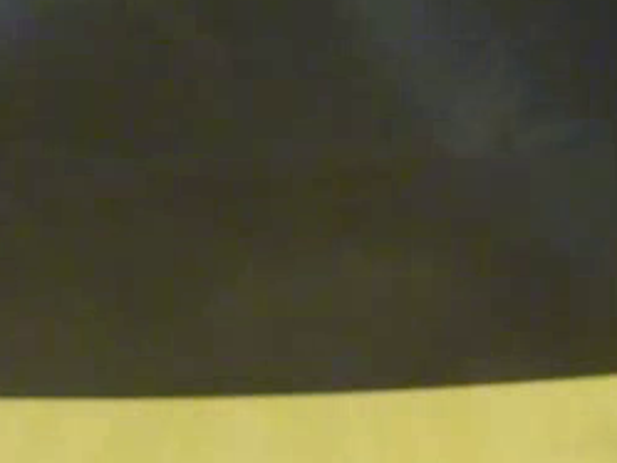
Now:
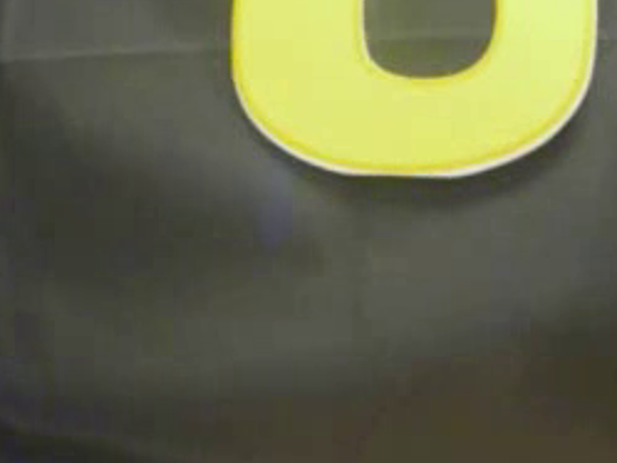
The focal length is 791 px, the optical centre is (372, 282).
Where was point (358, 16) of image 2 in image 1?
out of view
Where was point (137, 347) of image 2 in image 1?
out of view
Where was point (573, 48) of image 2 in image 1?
out of view
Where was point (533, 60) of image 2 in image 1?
out of view
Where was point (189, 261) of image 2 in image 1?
out of view
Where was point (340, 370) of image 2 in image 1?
out of view
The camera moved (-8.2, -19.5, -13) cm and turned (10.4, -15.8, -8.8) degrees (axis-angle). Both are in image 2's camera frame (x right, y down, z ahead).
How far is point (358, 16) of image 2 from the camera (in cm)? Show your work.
Same point in image 1: out of view, so can't triangulate
Depth ≈ 62.7 cm
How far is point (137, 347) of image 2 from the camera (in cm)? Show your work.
Same point in image 1: out of view, so can't triangulate
Depth ≈ 70.5 cm
